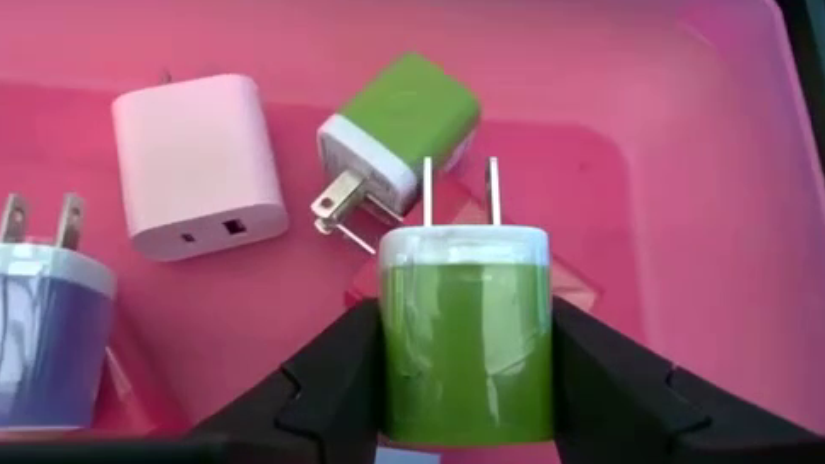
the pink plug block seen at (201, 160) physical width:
0.041m
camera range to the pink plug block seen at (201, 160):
0.152m
